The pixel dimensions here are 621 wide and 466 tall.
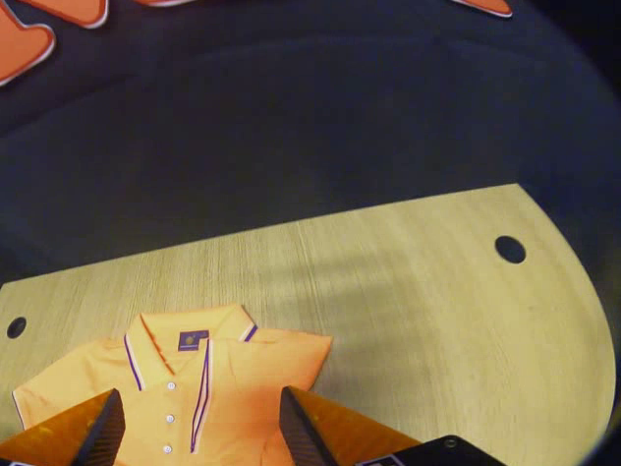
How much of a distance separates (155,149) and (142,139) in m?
0.022

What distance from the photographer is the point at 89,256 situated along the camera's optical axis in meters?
0.444

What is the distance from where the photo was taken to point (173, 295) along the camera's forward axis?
38.9 centimetres

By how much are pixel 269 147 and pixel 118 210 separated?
0.235 meters

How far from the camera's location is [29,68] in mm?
183

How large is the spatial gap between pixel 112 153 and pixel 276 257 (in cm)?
26.4

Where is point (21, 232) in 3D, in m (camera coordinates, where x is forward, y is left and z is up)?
(0.363, 0.475, 0.017)

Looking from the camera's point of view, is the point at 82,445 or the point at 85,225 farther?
the point at 85,225

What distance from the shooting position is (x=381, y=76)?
30.4 cm

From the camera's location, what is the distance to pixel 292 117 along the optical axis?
1.085ft

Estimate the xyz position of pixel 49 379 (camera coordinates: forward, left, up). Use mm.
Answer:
(266, 331, -226)

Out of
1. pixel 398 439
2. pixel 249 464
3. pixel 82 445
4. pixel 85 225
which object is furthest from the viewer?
pixel 85 225

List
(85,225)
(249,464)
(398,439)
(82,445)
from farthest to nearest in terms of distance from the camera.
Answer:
1. (85,225)
2. (249,464)
3. (398,439)
4. (82,445)

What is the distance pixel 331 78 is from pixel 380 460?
1.127 ft

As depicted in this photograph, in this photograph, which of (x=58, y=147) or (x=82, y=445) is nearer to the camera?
(x=82, y=445)

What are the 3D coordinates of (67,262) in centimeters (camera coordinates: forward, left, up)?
(44.7, 43.9, -5.5)

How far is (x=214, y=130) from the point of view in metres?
0.323

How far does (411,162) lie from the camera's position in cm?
41.7

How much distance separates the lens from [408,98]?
332 millimetres

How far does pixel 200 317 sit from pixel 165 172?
210mm

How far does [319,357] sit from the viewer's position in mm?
305

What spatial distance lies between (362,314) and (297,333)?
81 mm
